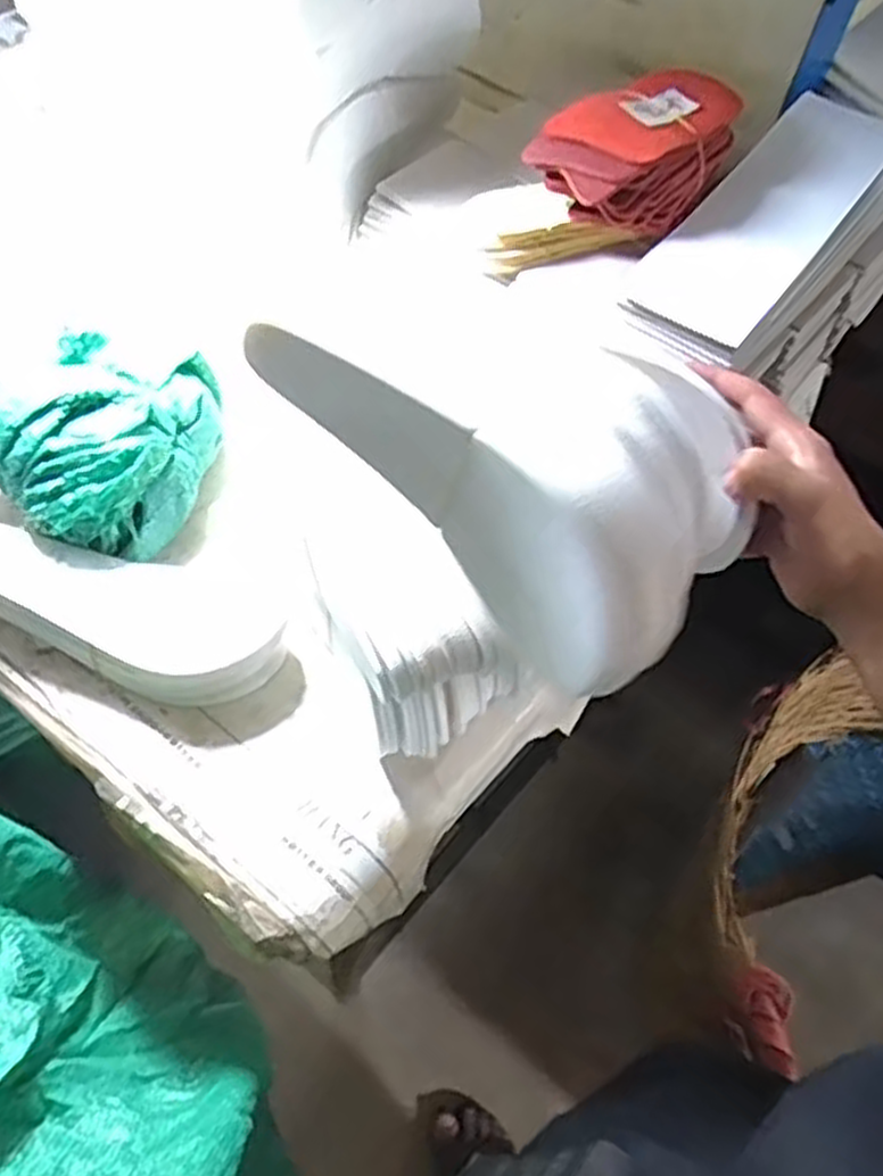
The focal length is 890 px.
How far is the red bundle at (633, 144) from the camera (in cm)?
65.9
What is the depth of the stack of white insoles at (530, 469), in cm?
45.6
